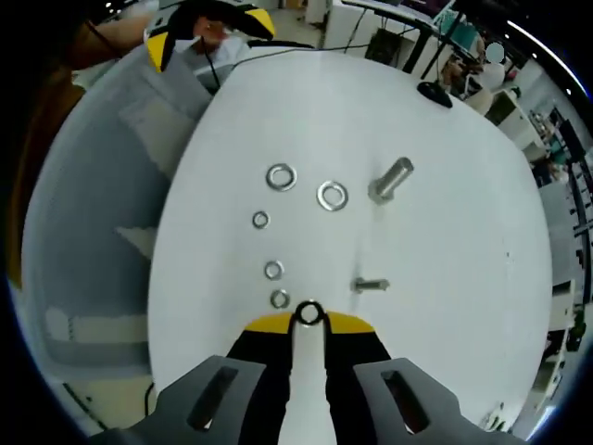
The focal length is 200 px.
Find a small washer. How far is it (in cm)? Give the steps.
Position in the image: (276, 185)
Edge pixels: (266, 177), (296, 177)
Size in pixels = 296 − 266 = 30 px
Physical size ≈ 3.5 cm
Depth = focal length × physical size ÷ size in pixels = 200 × 3.5 ÷ 30 = 23.3 cm
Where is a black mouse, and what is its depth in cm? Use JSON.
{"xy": [431, 90], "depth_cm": 30.2}
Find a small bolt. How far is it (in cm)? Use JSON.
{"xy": [361, 285], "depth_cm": 17.3}
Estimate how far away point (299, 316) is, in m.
0.122
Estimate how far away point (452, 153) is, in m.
0.270
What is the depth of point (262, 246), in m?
0.195
